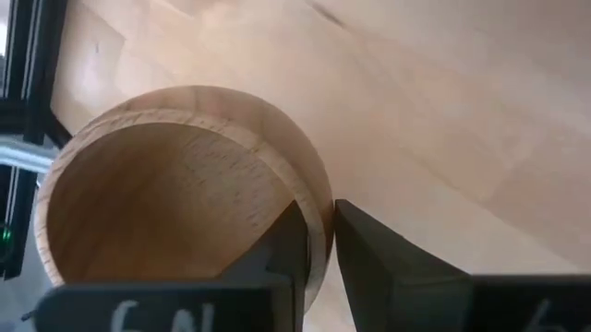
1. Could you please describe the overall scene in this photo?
A round, hollow wooden vessel is at the left of the view, with its rim between the dark jaws of a gripper. Behind it is a pale wooden surface, and some black framework and a metallic bar can be seen along the left edge.
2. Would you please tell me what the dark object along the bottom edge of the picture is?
The gripper's jaws
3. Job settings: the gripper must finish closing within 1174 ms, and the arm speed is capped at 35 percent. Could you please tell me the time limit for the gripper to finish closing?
1174 ms
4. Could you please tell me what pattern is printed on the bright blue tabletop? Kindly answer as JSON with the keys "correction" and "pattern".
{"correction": "The surface is pale wood, not bright blue", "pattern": "no printed pattern, only a natural wood look"}
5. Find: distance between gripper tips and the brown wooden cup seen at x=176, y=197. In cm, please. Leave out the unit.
6.3
